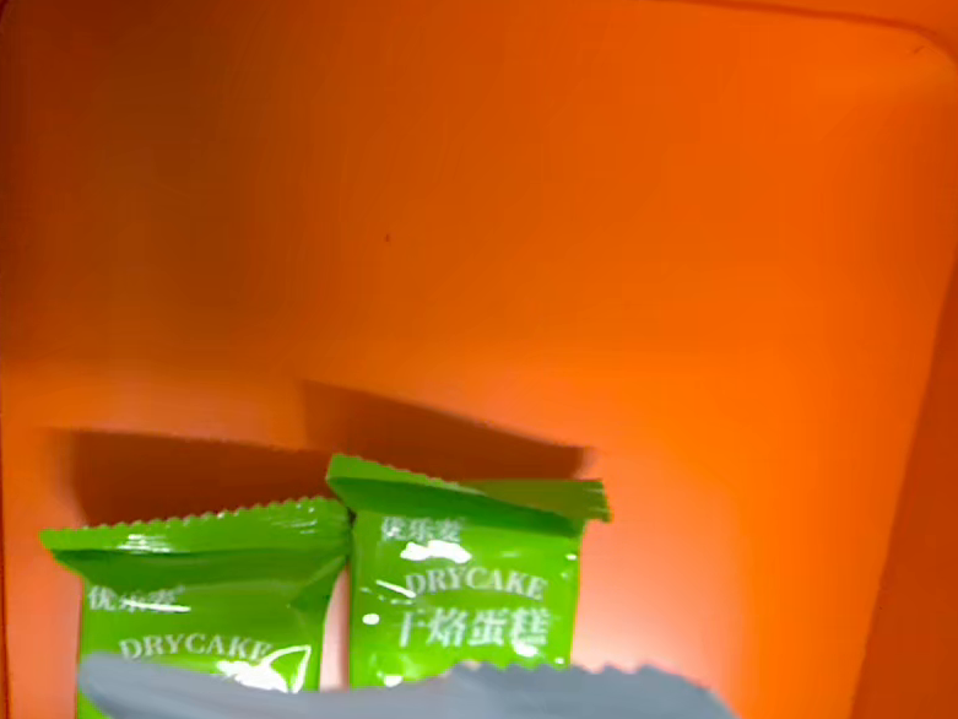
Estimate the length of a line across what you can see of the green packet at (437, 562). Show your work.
Real size ≈ 4.3 cm
Edge pixels: (353, 572), (579, 547)
Size in pixels = sqrt((579 - 353)^2 + (572 - 547)^2) = 227 px
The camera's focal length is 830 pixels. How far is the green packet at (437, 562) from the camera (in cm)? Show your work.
Distance = focal length * real size / size in pixels = 830 * 4.3 / 227 = 15.7 cm
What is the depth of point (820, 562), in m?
0.17
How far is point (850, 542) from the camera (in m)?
0.17
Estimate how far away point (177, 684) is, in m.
0.07
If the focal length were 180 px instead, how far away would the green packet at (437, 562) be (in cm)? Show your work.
Distance = focal length * real size / size in pixels = 180 * 4.3 / 227 = 3.4 cm
